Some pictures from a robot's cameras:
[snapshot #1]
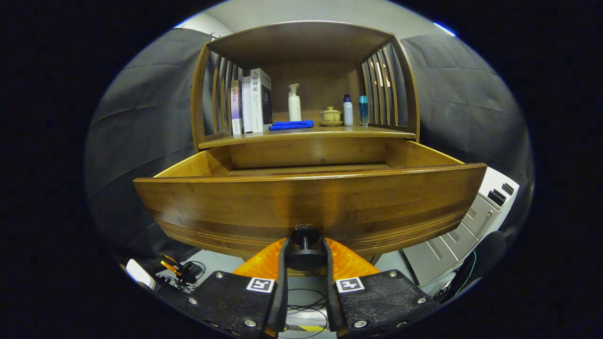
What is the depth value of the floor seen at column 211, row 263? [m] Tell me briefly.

Depth: 0.784 m.

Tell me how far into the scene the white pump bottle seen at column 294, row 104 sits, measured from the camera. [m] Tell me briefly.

Roughly 0.493 m from the viewpoint.

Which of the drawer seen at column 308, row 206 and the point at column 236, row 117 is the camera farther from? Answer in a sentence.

The point at column 236, row 117 is more distant.

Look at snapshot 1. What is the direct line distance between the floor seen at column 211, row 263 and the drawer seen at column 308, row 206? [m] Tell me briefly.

1.176 m

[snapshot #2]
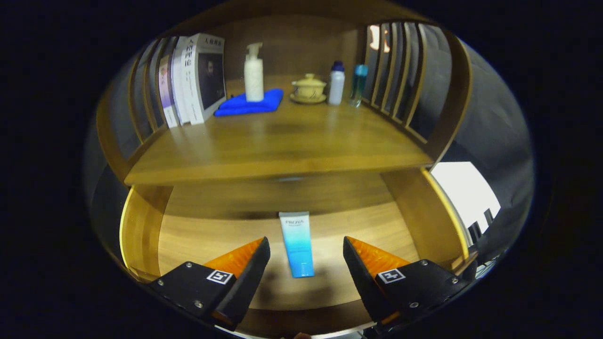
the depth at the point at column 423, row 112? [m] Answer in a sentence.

That's 0.199 m.

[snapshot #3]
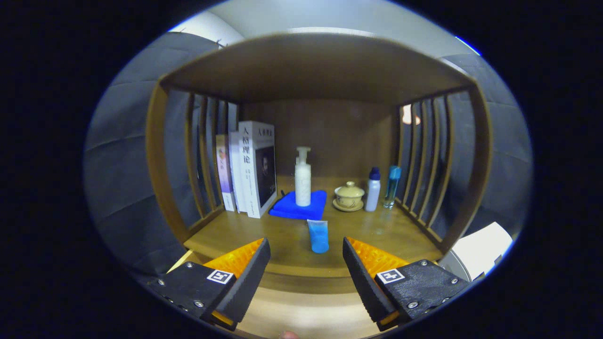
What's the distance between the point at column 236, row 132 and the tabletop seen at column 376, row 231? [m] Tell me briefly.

0.417 m or so.

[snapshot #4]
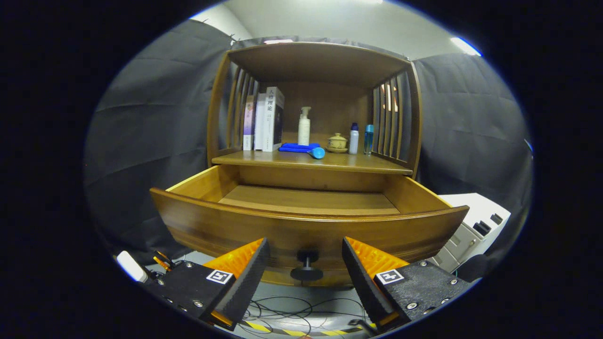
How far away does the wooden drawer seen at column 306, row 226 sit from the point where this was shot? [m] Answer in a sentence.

It's 0.146 m away.

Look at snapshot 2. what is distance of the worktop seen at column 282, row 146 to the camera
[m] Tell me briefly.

Estimated at 0.196 m.

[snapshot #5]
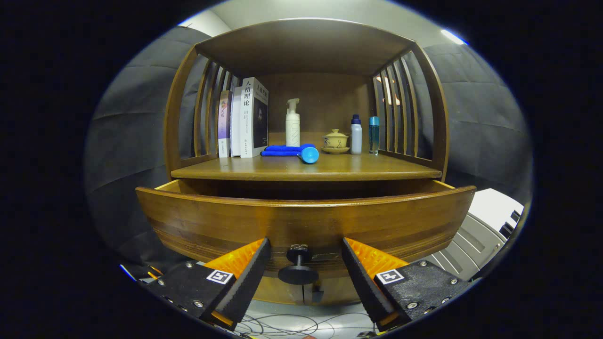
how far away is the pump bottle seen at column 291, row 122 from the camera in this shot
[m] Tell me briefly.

0.430 m or so.

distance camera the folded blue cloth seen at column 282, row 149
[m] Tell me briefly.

Looks like 0.411 m.

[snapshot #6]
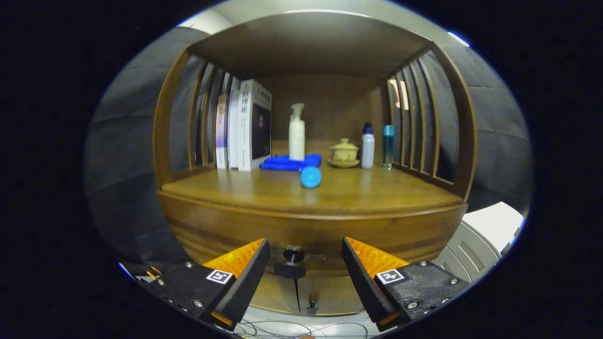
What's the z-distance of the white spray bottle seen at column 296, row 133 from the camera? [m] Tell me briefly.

Depth: 0.391 m.

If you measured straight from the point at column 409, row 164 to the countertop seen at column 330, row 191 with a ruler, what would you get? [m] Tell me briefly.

Close to 0.265 m.

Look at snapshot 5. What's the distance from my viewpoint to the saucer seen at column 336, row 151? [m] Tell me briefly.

0.435 m.

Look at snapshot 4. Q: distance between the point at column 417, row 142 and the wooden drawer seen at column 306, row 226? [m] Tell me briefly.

Around 0.356 m, point to point.

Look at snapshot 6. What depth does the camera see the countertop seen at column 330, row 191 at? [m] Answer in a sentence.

I'd estimate 0.226 m.

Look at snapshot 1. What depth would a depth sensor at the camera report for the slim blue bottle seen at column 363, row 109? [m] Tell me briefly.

0.506 m, roughly.

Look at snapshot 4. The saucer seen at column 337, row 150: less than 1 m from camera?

Yes

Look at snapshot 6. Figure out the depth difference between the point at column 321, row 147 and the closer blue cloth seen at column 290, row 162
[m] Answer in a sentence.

I'd say 0.131 m.

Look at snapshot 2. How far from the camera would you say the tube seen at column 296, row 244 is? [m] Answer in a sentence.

I'd say 0.204 m.

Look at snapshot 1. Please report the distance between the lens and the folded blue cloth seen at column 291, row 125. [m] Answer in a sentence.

It's about 0.485 m away.

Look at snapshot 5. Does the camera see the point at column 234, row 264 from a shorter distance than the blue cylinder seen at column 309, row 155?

Yes

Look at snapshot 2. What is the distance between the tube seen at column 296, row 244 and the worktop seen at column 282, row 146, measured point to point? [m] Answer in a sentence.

That's roughly 0.159 m.

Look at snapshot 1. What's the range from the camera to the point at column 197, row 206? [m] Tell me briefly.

0.137 m.

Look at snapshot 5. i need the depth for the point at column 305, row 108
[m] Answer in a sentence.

The camera is 0.515 m from the point at column 305, row 108.

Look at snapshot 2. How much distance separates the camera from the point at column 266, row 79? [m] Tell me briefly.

0.342 m or so.

